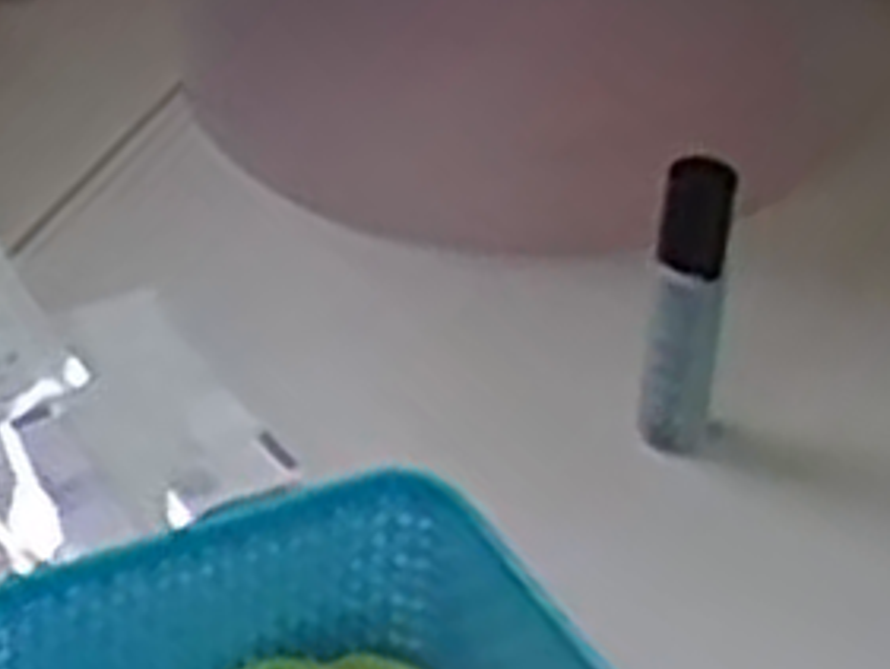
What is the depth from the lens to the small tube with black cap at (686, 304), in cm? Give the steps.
Opposite edges: (704, 155), (667, 453)
Physical span across the line of sight ≈ 8.1 cm
Span in the image = √((704 - 667)² + (453 - 155)²) = 300 px
Focal length ≈ 2330 px
Depth = focal length · physical span / span in the image = 2330 · 8.1 / 300 = 62.9 cm
